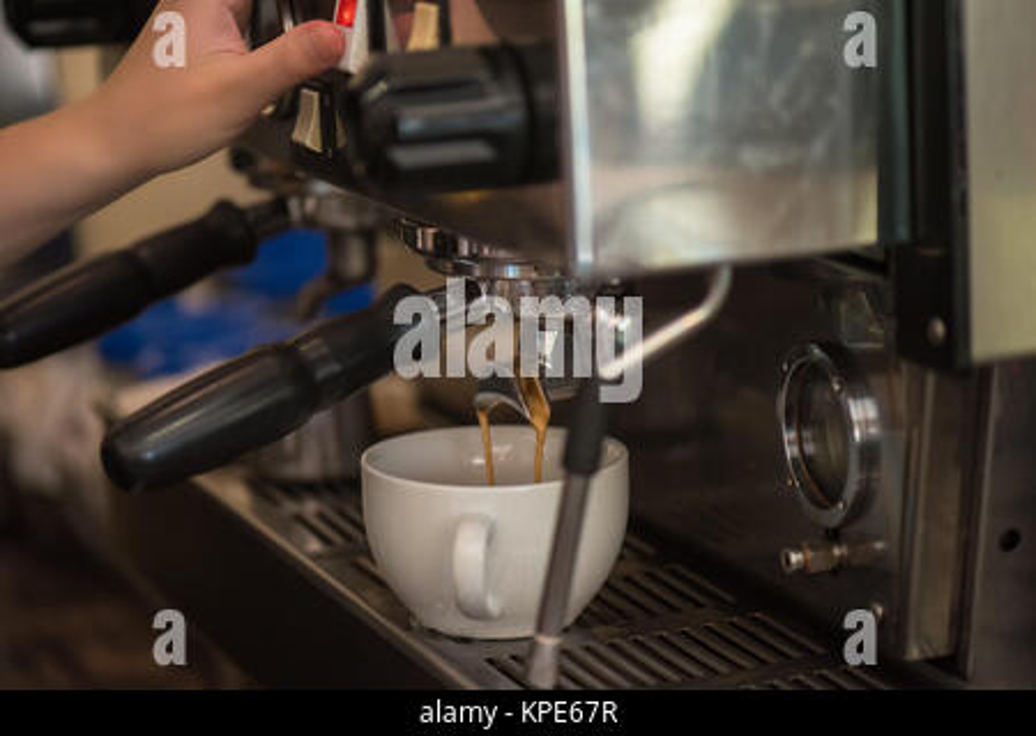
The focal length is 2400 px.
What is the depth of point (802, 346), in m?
0.928
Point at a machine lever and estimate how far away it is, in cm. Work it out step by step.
Location: (259, 399)
Endpoints: (111, 472), (475, 288)
Apparent span = √((475 - 111)² + (472 - 288)²) = 408 px
Actual span ≈ 14.8 cm
Depth = focal length · actual span / apparent span = 2400 · 14.8 / 408 = 87.1 cm
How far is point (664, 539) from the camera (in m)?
1.056
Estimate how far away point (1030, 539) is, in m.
0.885
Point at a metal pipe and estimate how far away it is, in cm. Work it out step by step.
Location: (585, 470)
Endpoints: (526, 672), (724, 267)
Apparent span = √((724 - 526)² + (672 - 267)²) = 451 px
Actual span ≈ 15.4 cm
Depth = focal length · actual span / apparent span = 2400 · 15.4 / 451 = 82.0 cm
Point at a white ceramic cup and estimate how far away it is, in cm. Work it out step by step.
Location: (484, 527)
Endpoints: (364, 518), (625, 534)
Apparent span = √((625 - 364)² + (534 - 518)²) = 261 px
Actual span ≈ 10.2 cm
Depth = focal length · actual span / apparent span = 2400 · 10.2 / 261 = 93.8 cm
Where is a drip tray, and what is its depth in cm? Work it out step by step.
Location: (364, 638)
Endpoints: (130, 555), (896, 679)
Apparent span = √((896 - 130)² + (679 - 555)²) = 776 px
Actual span ≈ 33.1 cm
Depth = focal length · actual span / apparent span = 2400 · 33.1 / 776 = 102.4 cm
